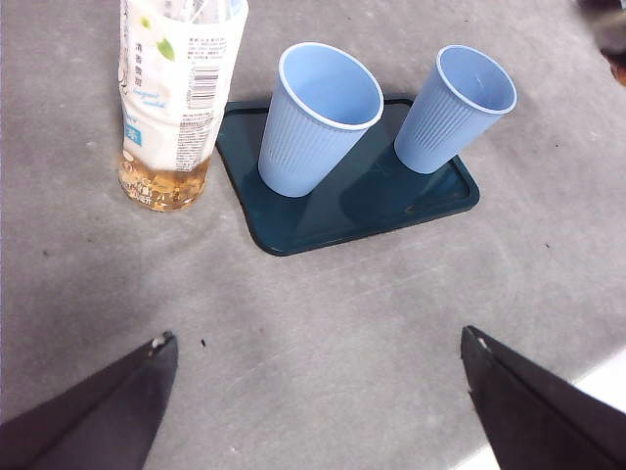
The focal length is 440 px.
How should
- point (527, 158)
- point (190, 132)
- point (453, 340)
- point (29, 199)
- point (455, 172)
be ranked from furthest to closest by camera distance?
point (527, 158) → point (455, 172) → point (453, 340) → point (29, 199) → point (190, 132)

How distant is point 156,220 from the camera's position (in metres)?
0.342

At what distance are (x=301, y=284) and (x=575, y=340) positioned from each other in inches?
11.36

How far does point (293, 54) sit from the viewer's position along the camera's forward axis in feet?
1.073

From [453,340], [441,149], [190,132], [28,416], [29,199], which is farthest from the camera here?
[441,149]

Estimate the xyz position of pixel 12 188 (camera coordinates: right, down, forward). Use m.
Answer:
(-0.217, -0.033, 0.314)

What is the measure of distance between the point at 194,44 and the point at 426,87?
252 millimetres

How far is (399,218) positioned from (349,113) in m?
0.118

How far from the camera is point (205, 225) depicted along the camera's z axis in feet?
1.166

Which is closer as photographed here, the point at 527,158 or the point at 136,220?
the point at 136,220

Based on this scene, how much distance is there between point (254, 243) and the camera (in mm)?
364

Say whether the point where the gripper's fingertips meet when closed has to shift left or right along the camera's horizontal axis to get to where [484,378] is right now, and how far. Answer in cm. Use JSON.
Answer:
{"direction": "right", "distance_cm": 3.8}

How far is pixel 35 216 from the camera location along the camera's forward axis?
0.311 metres

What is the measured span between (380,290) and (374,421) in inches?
4.24

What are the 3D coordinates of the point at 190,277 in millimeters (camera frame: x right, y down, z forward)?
(-97, 31, 330)

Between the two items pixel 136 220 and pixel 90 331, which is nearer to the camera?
pixel 90 331

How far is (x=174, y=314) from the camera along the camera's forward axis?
313 mm

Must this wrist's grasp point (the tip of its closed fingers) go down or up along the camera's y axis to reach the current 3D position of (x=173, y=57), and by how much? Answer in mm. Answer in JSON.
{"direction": "up", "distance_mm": 120}

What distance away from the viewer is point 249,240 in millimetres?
364

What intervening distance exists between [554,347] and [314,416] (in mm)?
256

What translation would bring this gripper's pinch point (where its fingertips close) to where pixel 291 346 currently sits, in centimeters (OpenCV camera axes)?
(-2.2, 5.3, 21.1)

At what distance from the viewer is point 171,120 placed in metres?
0.263

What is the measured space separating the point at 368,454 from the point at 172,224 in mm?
223

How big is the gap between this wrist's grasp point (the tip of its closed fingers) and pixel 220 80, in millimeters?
185

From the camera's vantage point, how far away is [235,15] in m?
0.231

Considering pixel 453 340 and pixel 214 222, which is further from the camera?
pixel 453 340

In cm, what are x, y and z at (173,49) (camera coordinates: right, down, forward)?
(-7.3, -9.3, 22.3)
